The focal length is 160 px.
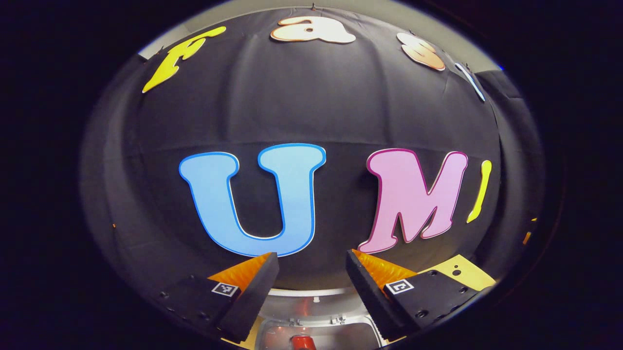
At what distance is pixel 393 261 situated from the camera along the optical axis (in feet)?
1.300

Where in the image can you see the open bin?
[316, 335]

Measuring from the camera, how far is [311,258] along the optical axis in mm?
365

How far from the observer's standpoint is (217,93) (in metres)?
0.244

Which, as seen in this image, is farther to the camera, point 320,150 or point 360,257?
point 320,150

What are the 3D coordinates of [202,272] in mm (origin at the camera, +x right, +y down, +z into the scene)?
(-443, 423, 397)

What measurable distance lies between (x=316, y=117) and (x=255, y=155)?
14.6 centimetres

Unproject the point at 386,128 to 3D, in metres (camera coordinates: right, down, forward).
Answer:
(0.159, -0.128, 0.288)

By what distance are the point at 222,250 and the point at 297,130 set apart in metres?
0.412

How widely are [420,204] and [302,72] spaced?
0.453m

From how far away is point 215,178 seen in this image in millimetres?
283

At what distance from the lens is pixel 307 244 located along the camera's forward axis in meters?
0.348

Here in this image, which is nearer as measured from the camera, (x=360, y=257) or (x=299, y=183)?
(x=360, y=257)

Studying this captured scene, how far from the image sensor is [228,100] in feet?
0.827

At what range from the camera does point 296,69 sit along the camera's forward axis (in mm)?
251

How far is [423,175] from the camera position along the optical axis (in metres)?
0.311

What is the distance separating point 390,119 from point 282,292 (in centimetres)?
67.7

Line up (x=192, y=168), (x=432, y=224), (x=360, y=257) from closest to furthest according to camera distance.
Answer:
(x=360, y=257), (x=192, y=168), (x=432, y=224)
